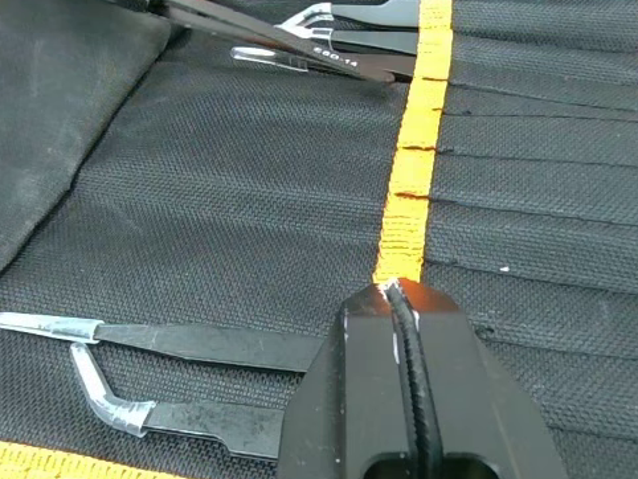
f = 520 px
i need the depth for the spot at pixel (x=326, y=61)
Maybe 15.5cm.
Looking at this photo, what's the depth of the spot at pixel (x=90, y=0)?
Close to 16.2cm.
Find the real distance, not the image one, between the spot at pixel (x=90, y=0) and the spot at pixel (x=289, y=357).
My estimate is 12.8cm.
